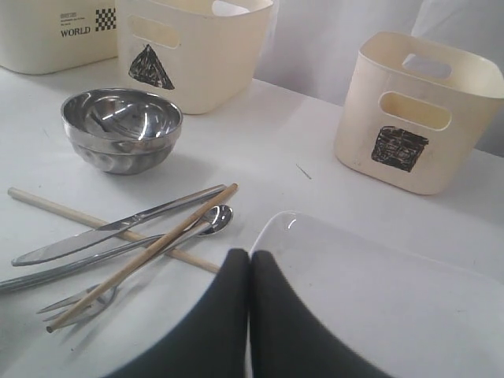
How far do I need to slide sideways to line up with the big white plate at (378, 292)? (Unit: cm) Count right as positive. 11.6
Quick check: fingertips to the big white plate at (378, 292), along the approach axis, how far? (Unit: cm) 18.7
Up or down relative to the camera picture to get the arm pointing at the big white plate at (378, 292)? down
